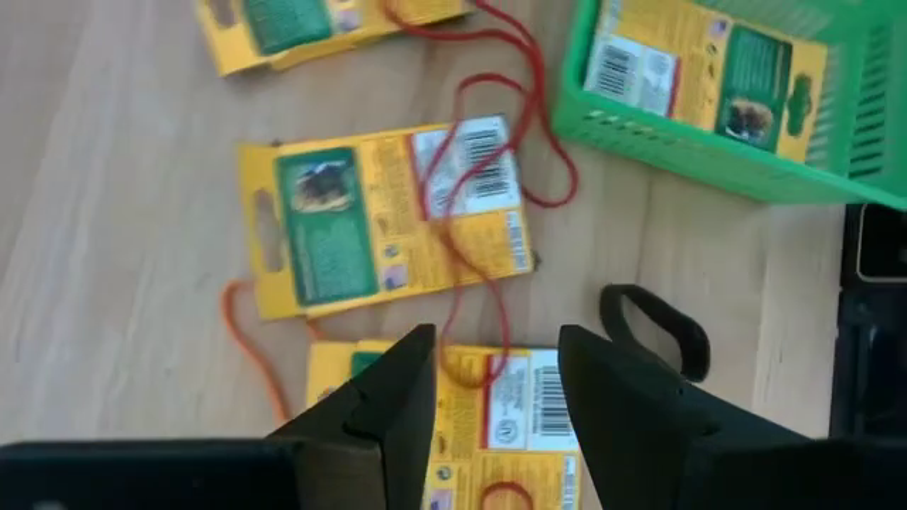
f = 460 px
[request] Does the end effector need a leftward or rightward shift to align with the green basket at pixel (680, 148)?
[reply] Right
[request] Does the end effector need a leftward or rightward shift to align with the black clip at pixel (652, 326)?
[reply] Right
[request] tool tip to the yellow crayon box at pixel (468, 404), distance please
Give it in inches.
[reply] 3.3 inches
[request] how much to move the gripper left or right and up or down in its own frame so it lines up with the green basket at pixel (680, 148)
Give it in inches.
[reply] 3.1 inches right, 1.4 inches up
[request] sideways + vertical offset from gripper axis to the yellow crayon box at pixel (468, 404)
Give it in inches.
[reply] 0.2 inches left, 2.4 inches down
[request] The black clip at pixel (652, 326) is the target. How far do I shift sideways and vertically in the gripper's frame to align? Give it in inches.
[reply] 3.1 inches right, 1.8 inches down
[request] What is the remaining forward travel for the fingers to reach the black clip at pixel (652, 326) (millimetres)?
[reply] 91 millimetres
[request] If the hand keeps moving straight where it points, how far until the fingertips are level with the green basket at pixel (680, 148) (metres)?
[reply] 0.088 metres
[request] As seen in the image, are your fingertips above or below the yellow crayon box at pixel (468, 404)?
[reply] Above
